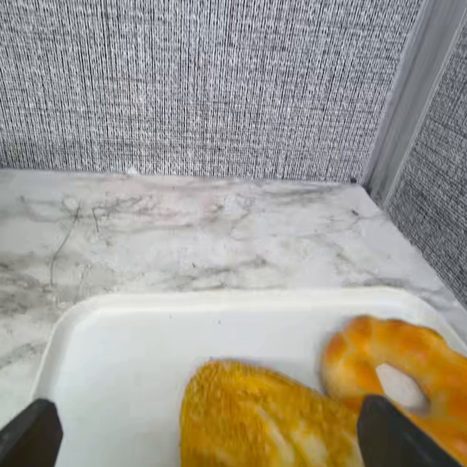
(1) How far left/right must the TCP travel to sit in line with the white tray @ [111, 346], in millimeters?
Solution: Just about 73 millimeters to the left.
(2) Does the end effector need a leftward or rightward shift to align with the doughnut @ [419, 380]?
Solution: The doughnut @ [419, 380]? right.
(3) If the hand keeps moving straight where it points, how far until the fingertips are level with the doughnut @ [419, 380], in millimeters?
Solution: Still 90 millimeters.
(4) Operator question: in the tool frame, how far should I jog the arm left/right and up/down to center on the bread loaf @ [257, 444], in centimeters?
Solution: The gripper should go 2.1 centimeters to the right and 5.1 centimeters down.
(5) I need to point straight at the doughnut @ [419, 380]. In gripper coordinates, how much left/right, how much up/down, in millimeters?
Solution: The alignment correction needed for the doughnut @ [419, 380] in the gripper's frame is 141 millimeters to the right and 88 millimeters down.
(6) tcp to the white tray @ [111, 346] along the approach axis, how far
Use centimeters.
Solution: Something like 11.4 centimeters.
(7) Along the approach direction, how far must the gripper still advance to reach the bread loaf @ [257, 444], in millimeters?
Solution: Roughly 25 millimeters ahead of the tips.
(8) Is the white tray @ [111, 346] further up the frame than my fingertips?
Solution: Yes.
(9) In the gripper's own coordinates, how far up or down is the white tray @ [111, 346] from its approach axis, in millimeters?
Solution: In the gripper's frame, the vertical correction needed to align with the white tray @ [111, 346] is 84 millimeters down.
